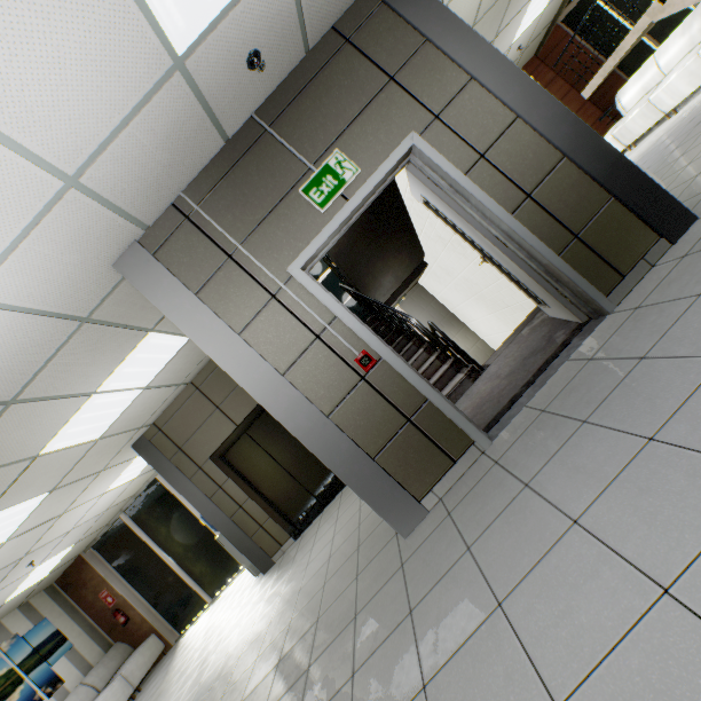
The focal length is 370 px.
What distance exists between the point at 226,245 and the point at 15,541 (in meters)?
6.06

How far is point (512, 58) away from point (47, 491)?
11.8 m

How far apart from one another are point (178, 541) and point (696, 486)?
10816 mm

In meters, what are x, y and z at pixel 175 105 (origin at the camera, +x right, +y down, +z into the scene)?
(-1.18, -1.65, 2.50)

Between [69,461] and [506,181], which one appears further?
[69,461]

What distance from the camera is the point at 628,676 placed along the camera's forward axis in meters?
1.04

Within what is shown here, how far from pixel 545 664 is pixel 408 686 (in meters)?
0.77

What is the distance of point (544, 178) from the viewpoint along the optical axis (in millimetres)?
2990

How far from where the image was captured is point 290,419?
2970mm

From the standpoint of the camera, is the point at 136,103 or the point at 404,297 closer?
the point at 136,103

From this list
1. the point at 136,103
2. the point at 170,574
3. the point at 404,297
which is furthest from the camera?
the point at 170,574

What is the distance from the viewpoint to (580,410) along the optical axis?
2243mm

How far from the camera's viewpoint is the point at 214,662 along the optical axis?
478cm

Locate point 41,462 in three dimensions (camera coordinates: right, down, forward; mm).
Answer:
(-3772, 1368, 4492)

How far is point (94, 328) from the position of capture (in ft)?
11.4

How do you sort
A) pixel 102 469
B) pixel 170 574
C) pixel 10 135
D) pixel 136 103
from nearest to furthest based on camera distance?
pixel 10 135 → pixel 136 103 → pixel 102 469 → pixel 170 574

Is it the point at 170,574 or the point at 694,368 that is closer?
the point at 694,368

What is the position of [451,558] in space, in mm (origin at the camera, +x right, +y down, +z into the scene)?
(610, 1250, 2185)

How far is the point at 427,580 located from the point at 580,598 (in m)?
1.08

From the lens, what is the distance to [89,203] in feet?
8.26

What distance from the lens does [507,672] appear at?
4.43ft

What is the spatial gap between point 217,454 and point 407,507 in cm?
461

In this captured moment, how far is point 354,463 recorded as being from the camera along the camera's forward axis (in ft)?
9.63
